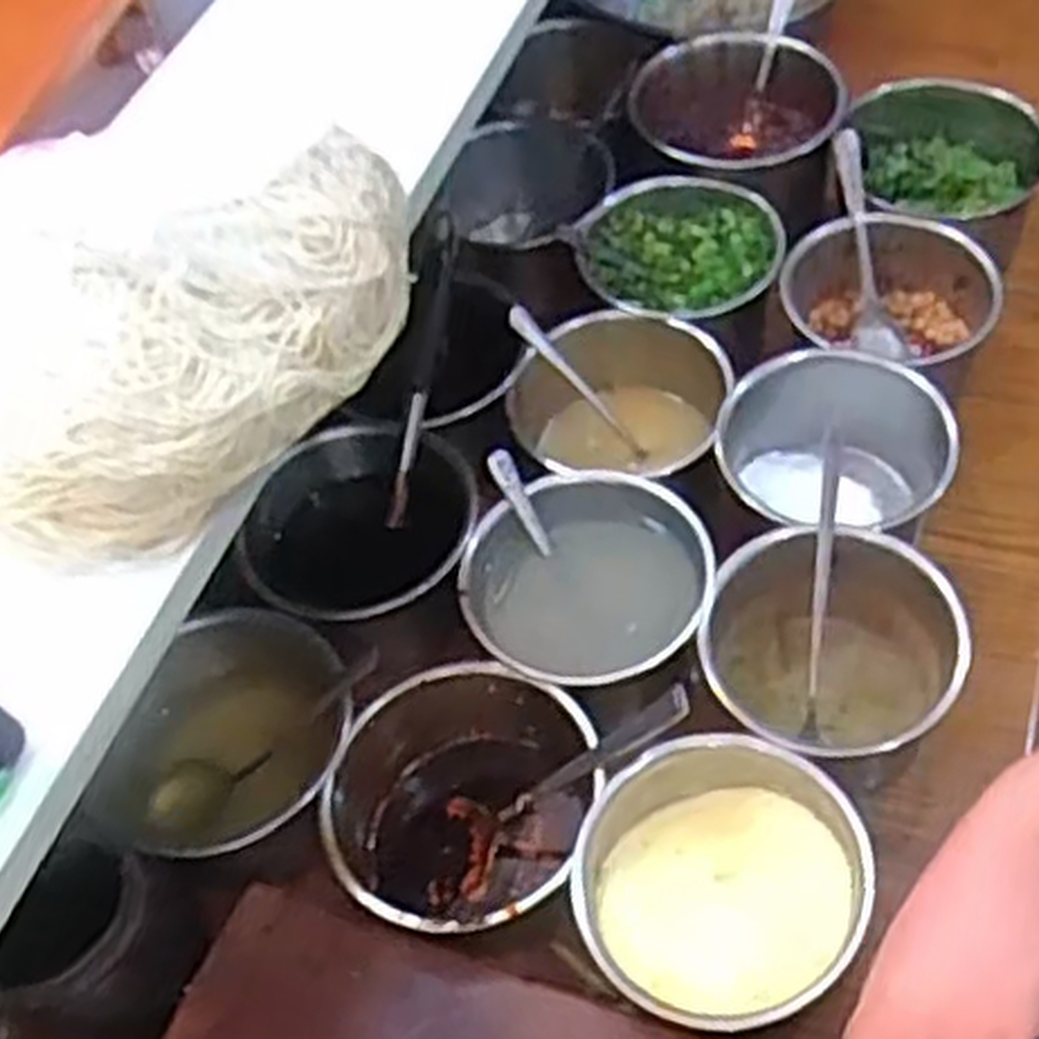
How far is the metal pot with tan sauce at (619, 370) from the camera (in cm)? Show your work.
Edge pixels: (506, 392), (728, 392)
Real size ≈ 13.9 cm
Size in the image = 728 - 506 = 222 px
Focal length ≈ 1280 px
Distance = focal length * real size / size in the image = 1280 * 13.9 / 222 = 80.1 cm
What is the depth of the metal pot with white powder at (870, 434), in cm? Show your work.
Edge pixels: (714, 440), (959, 440)
Real size ≈ 14.7 cm
Size in the image = 959 - 714 = 245 px
Distance = focal length * real size / size in the image = 1280 * 14.7 / 245 = 76.8 cm
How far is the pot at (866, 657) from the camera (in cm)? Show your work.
Edge pixels: (697, 643), (972, 643)
Real size ≈ 14.6 cm
Size in the image = 972 - 697 = 275 px
Distance = focal length * real size / size in the image = 1280 * 14.6 / 275 = 68.0 cm
